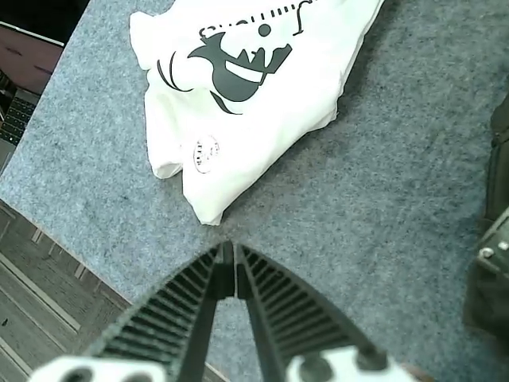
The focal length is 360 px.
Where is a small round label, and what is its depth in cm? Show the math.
Pixel: (207, 146)
Edge pixels: (197, 169), (212, 137)
Apparent span = sqrt((212 - 197)^2 + (169 - 137)^2) = 35 px
Physical span ≈ 2.3 cm
Depth = focal length * physical span / apparent span = 360 * 2.3 / 35 = 23.7 cm
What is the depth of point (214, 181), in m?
0.236
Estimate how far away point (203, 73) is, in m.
0.242
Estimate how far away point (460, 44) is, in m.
0.231
